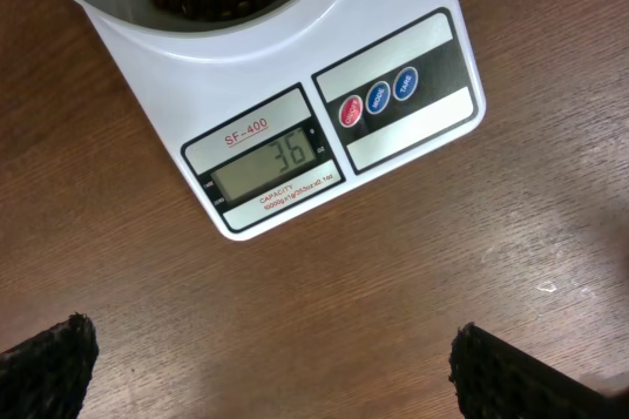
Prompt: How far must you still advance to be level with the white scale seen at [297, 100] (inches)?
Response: Close to 4.6 inches.

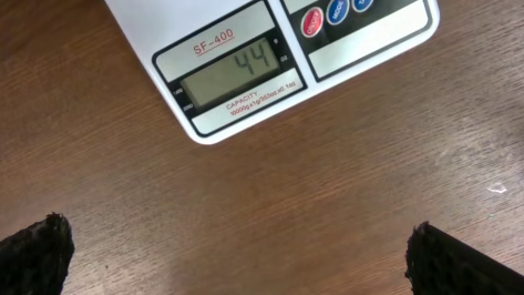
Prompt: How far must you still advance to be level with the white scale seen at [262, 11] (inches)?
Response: Close to 4.7 inches.

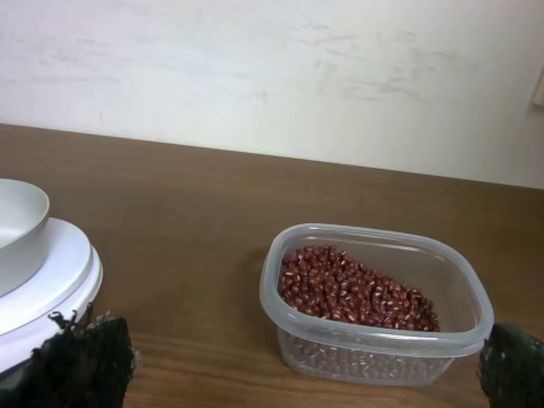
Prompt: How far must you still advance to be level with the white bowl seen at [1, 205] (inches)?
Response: Close to 8.0 inches.

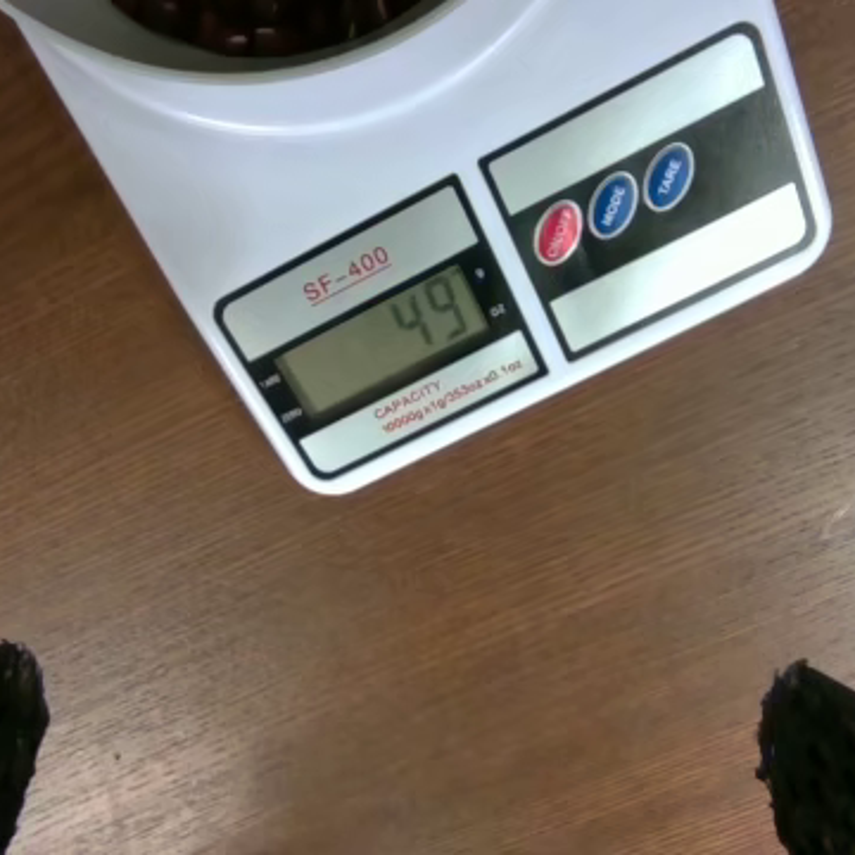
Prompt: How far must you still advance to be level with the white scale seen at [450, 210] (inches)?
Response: Close to 4.7 inches.

